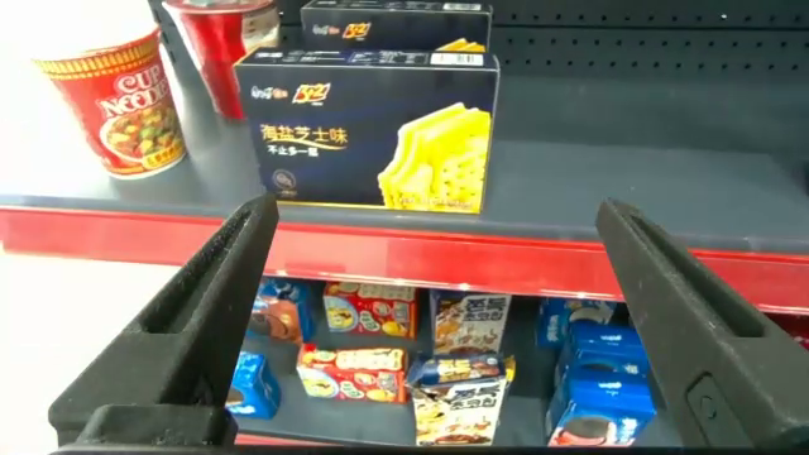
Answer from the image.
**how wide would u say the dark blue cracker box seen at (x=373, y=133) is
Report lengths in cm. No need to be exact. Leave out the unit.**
11

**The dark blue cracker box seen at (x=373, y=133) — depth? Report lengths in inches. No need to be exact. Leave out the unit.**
11

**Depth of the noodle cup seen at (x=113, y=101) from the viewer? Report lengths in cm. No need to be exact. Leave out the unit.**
32

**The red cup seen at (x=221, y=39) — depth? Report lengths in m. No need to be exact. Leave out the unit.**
0.39

